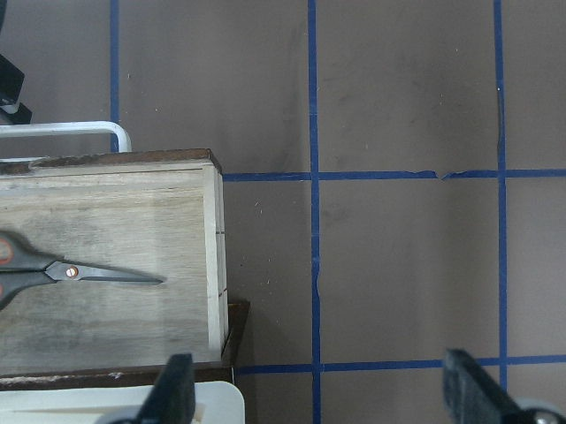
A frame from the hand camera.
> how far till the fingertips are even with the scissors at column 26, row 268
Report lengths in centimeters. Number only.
20.5
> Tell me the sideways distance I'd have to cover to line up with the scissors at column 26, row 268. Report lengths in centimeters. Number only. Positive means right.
-24.6
